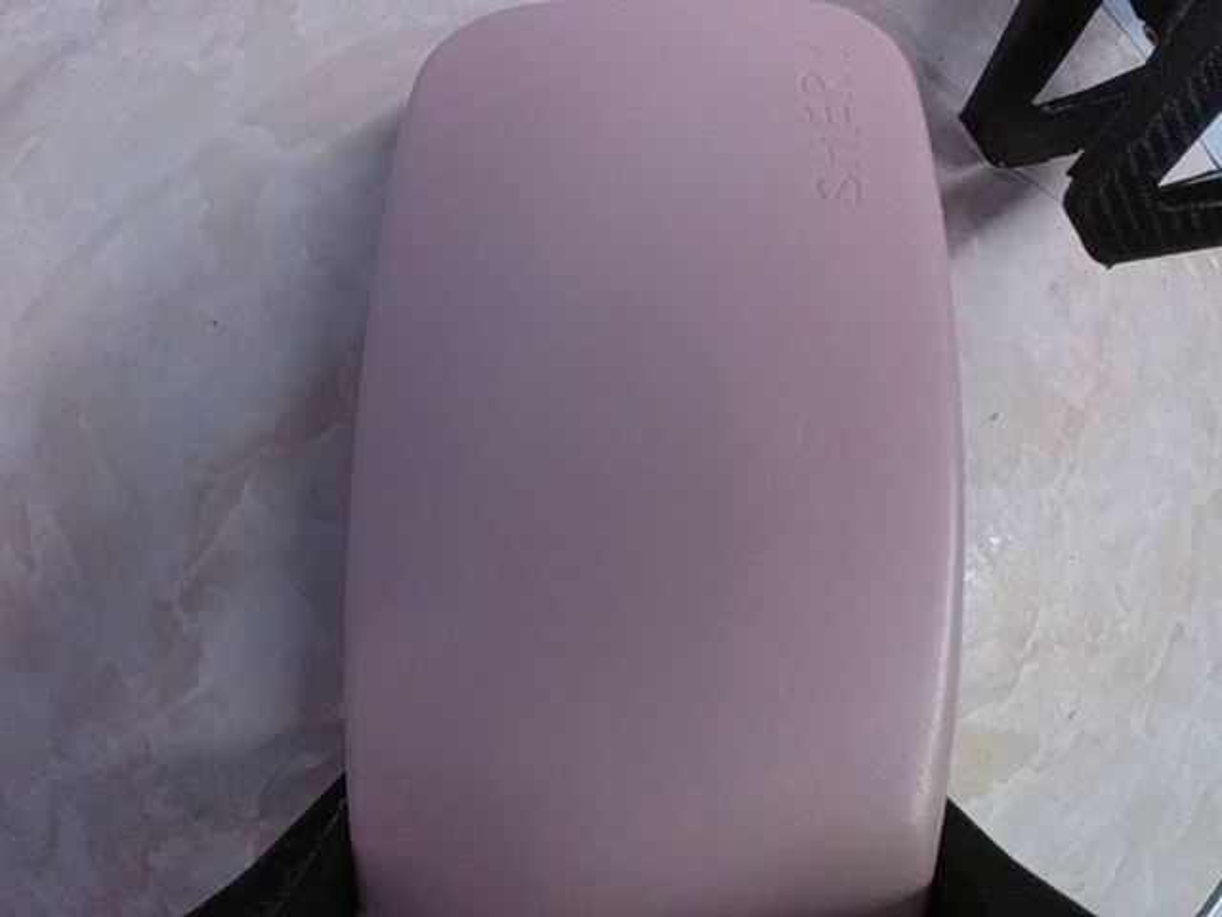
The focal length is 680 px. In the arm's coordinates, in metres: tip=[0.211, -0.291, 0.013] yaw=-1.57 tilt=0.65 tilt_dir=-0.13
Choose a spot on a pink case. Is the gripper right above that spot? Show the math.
Pink case: at (655, 574)
Where the gripper would land: (621, 793)
Gap right in the picture: about 0.000 m
Gap up in the picture: about 0.034 m
Picture right, in the arm's axes = (cos(yaw), sin(yaw)) = (cos(-1.57), sin(-1.57)) = (0.001, -1.000)
Picture up, in the arm's axes = (-sin(yaw), cos(yaw)) = (1.000, 0.001)
Move = gap right * picture right + gap up * picture up = 0.000 * (0.001, -1.000) + 0.034 * (1.000, 0.001) = (0.034, 0.000) m
Target = tip + move = (0.211, -0.291) + (0.034, 0.000) = (0.245, -0.291) m
Distance to move = sqrt(0.034^2 + 0.000^2) = 0.034 m
Lined up (within 0.02 m)? 0.034 >= 0.02, so no
